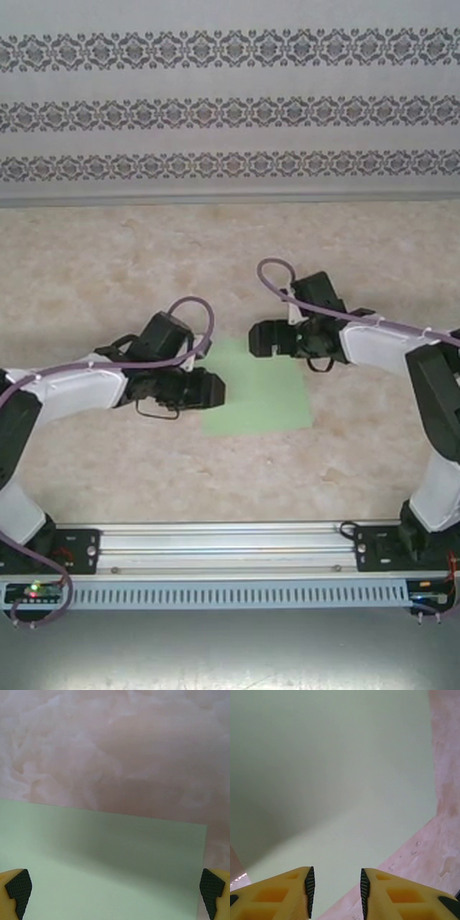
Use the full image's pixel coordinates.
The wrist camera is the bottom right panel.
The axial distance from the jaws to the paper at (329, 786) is 4.9 cm.
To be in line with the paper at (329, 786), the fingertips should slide 0.6 cm to the left.
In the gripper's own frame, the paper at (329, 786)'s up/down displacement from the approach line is 3.0 cm up.
